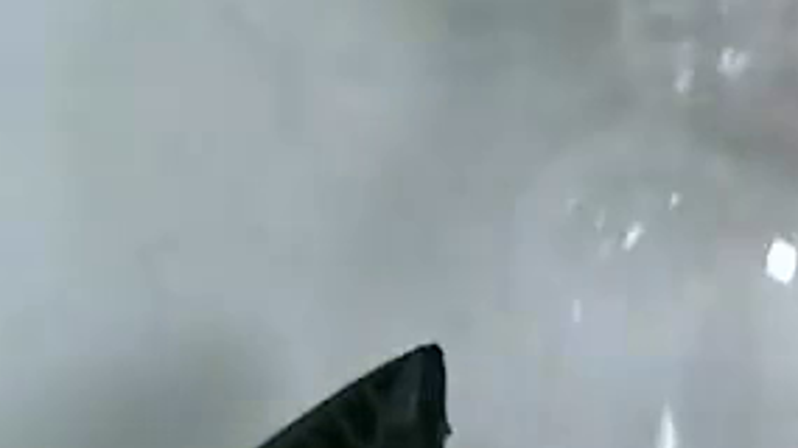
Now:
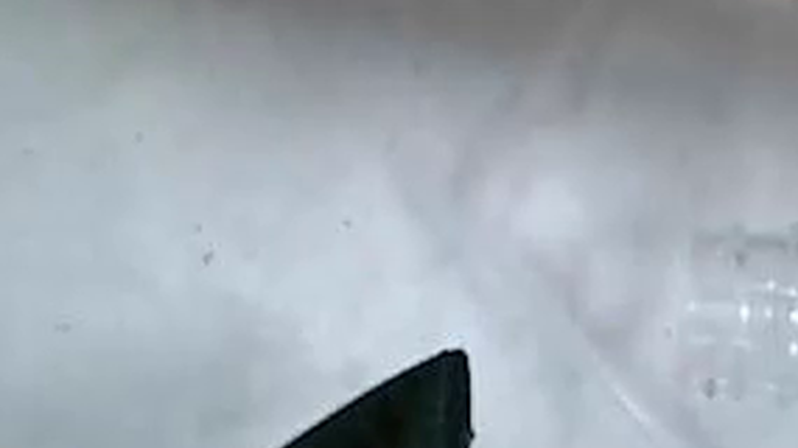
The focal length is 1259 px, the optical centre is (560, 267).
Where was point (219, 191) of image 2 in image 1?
out of view
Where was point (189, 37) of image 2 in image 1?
out of view
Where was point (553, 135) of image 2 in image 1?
out of view
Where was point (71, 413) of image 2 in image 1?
out of view
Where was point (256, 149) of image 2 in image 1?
out of view
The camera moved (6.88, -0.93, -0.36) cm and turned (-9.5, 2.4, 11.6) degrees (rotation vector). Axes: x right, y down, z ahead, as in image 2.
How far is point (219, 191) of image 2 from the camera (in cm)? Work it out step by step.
Match in image 1: out of view, so can't triangulate
Depth by eye ≈ 16.0 cm
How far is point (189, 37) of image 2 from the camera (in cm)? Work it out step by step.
Match in image 1: out of view, so can't triangulate
Depth by eye ≈ 15.6 cm
